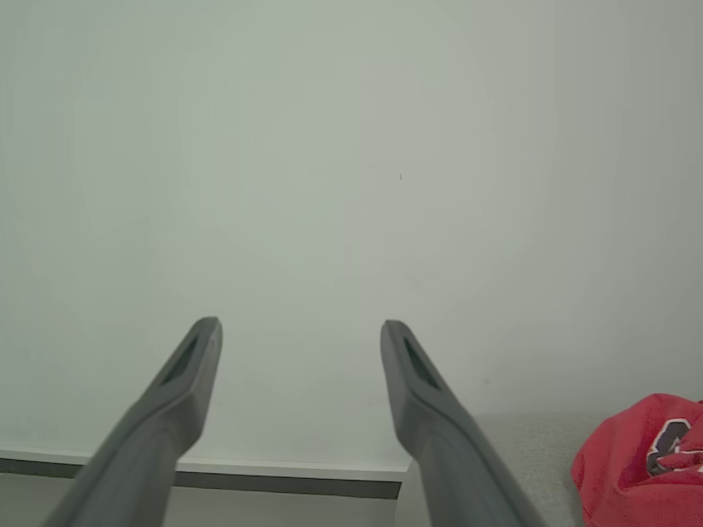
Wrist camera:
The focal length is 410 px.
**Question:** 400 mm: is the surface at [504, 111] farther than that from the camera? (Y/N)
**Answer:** Y

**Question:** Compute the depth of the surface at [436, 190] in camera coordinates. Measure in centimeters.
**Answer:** 63.2 cm

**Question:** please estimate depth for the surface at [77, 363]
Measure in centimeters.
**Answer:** 70.4 cm

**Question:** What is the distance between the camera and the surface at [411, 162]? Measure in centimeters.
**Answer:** 62.3 cm

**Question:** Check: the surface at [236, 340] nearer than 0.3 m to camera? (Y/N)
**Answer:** N

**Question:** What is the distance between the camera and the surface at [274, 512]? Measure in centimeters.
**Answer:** 71.2 cm

